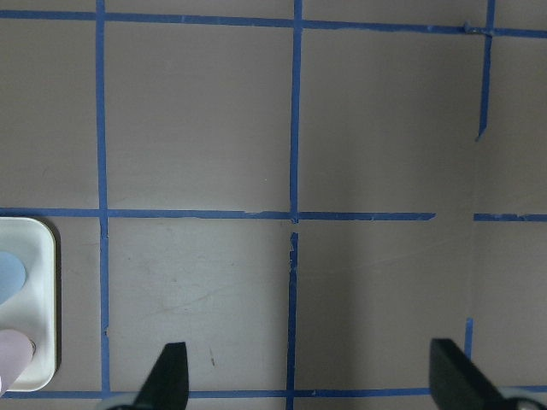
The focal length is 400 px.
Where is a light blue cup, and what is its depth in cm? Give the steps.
Pixel: (12, 269)
Edges: (12, 254), (12, 295)
Apparent size = 295 − 254 = 41 px
Real size ≈ 5.1 cm
Depth = focal length × real size / apparent size = 400 × 5.1 / 41 = 49.8 cm
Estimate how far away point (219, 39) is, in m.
0.487
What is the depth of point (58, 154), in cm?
48.8
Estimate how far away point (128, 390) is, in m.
0.518
